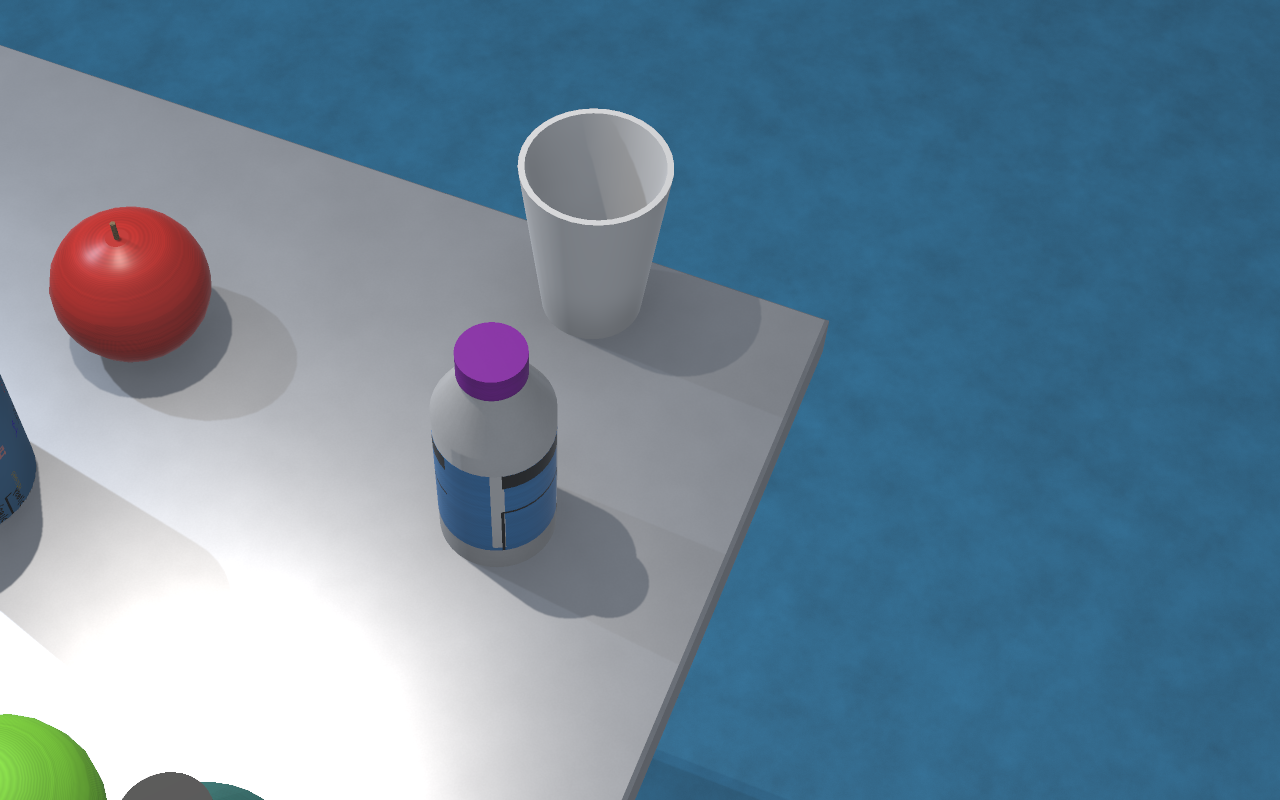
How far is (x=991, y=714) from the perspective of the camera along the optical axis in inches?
68.18

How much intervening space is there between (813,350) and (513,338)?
21.2cm

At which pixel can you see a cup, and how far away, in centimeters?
(594, 185), 86.1 centimeters

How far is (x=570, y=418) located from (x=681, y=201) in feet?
4.16

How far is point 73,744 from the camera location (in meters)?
0.69

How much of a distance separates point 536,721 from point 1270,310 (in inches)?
59.26

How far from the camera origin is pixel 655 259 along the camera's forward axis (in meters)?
2.04

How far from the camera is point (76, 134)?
93.8 cm

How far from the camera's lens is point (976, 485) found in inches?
74.09

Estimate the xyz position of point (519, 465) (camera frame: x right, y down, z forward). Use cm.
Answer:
(-5.0, 2.7, 73.6)

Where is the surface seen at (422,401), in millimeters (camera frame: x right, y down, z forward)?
(-104, 1, 850)

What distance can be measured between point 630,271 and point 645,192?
0.139 feet

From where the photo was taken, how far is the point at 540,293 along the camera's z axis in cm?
87.5

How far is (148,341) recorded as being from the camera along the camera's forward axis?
820 millimetres

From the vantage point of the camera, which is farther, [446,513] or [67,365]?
[67,365]

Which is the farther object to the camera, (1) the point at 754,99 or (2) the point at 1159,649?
(1) the point at 754,99

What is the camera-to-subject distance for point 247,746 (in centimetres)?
74.7
